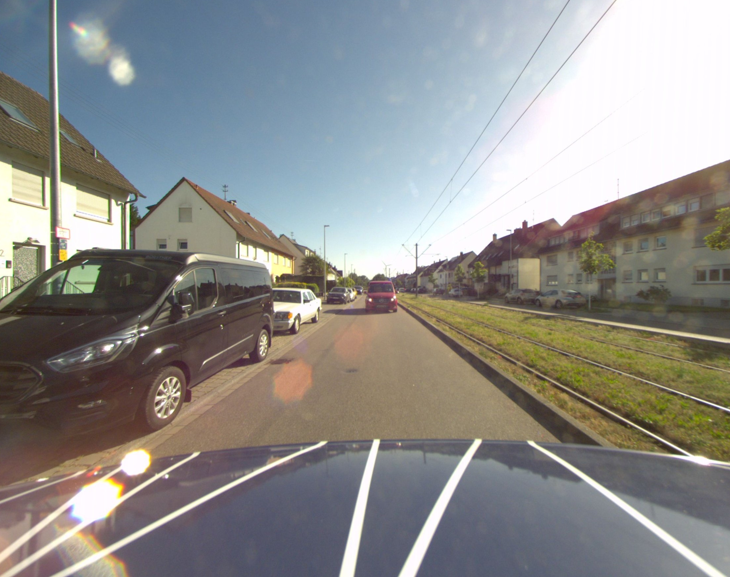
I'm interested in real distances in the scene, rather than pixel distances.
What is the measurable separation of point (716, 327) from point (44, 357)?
19.7 metres

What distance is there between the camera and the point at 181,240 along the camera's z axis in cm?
2670

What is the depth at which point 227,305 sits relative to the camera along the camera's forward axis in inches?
190

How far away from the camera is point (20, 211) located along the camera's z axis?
35.1 feet

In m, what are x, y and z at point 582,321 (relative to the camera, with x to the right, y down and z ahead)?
(10.54, 1.61, 14.12)

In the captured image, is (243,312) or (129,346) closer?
(129,346)

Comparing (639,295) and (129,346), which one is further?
(639,295)

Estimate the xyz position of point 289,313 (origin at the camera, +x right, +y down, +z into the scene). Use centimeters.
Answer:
(-235, 78, 958)

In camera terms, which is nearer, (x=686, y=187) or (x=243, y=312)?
(x=243, y=312)

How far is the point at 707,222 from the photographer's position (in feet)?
63.0

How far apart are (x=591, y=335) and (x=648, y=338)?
1.47m

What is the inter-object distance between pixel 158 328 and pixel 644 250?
34.7m

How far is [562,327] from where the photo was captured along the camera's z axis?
1207 cm

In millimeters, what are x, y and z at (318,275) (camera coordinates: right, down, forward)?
(-5406, -1445, 35540)

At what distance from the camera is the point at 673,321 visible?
46.6ft

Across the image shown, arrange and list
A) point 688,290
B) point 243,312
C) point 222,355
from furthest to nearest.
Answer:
point 688,290 > point 243,312 > point 222,355

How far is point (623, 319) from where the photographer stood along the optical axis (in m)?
15.4

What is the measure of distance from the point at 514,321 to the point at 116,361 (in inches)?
585

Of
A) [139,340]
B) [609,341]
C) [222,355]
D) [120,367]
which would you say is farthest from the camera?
[609,341]

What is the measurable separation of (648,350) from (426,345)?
581cm

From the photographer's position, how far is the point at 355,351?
7765mm

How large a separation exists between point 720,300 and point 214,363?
2982cm

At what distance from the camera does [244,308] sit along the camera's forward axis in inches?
212
